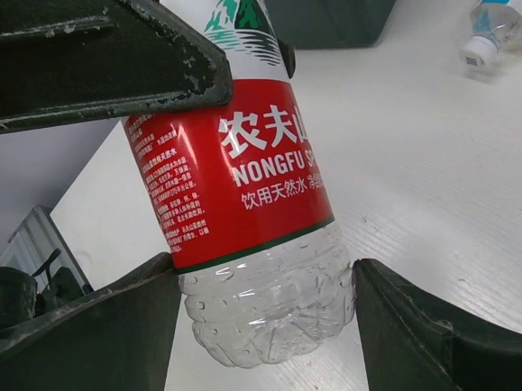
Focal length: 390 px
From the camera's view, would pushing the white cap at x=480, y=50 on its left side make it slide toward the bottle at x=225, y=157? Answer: no
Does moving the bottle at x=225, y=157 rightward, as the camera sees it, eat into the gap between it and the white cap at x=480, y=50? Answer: yes
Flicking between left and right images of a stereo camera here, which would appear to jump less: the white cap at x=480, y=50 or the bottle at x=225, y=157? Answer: the white cap
